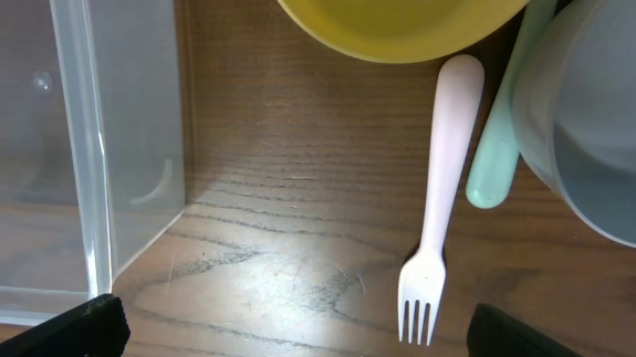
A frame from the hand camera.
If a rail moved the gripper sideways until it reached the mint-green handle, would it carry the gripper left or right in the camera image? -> Right.
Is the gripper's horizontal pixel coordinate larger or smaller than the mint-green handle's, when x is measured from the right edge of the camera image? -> Larger.
